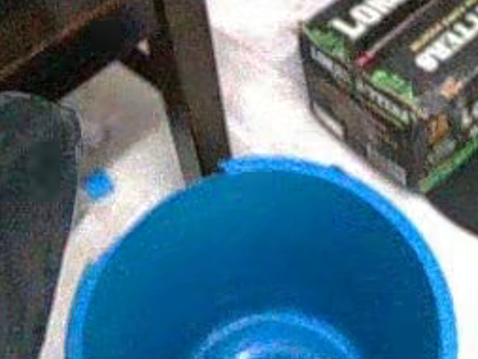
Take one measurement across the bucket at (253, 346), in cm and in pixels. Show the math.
Real size ≈ 26.3 cm
Endpoints: (67, 346), (454, 346)
Size in pixels = 454 - 67 = 387 px
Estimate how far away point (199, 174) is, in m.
0.724
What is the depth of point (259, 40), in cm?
99.4
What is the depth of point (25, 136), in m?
0.082
